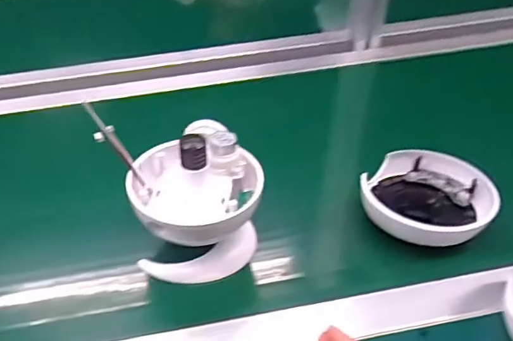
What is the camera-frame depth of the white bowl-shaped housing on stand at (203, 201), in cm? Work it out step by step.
Edge pixels: (195, 120), (194, 284)
Physical span across the line of sight ~ 15.1 cm
Span in the image = sqrt((195 - 194)**2 + (284 - 120)**2) = 164 px
Focal length ~ 490 px
Distance = focal length * physical span / span in the image = 490 * 15.1 / 164 = 45.1 cm
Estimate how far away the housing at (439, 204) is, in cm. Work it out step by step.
Edge pixels: (360, 198), (501, 198)
Physical span across the line of sight ~ 13.6 cm
Span in the image = 501 - 360 = 141 px
Distance = focal length * physical span / span in the image = 490 * 13.6 / 141 = 47.3 cm
